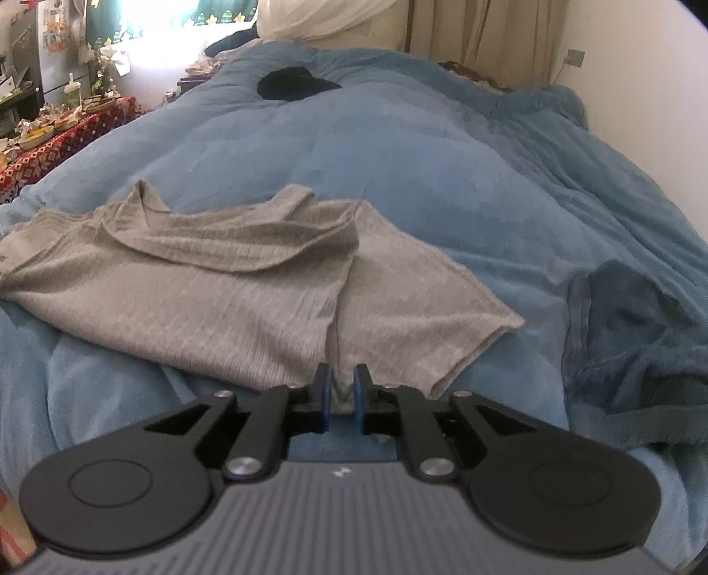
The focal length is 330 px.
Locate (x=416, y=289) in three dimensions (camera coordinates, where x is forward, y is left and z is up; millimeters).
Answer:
(236, -49, 6)

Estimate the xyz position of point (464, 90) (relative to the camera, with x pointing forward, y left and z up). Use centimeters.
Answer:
(119.9, -52.2, 93.8)

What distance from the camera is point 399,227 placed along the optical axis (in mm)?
313

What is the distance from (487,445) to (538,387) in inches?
6.28

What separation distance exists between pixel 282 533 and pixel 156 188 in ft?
1.589

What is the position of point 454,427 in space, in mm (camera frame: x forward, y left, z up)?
(79, -28, -34)

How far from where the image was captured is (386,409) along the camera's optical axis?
9.3 cm

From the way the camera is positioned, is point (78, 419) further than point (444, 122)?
No

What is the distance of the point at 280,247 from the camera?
28.0 cm

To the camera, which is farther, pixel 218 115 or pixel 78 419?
pixel 218 115

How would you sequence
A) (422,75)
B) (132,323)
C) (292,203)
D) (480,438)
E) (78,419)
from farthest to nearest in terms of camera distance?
(422,75), (292,203), (132,323), (78,419), (480,438)

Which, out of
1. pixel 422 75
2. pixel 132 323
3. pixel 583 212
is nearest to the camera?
pixel 132 323

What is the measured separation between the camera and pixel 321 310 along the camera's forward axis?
22.4 cm

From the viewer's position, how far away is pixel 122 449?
0.172ft

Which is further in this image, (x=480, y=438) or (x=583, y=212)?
(x=583, y=212)

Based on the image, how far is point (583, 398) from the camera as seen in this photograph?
0.204m

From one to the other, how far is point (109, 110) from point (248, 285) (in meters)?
1.710

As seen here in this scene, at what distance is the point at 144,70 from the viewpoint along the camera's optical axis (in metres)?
1.833

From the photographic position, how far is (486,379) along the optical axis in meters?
0.187

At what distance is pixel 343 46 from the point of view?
135.7 cm

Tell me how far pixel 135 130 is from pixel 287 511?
0.852m

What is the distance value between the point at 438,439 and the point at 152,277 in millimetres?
278

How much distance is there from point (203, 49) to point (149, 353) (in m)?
2.501
